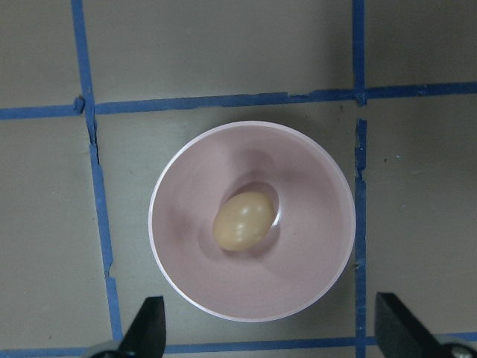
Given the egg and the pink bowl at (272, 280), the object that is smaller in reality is the egg.
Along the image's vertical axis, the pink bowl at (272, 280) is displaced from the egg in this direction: down.
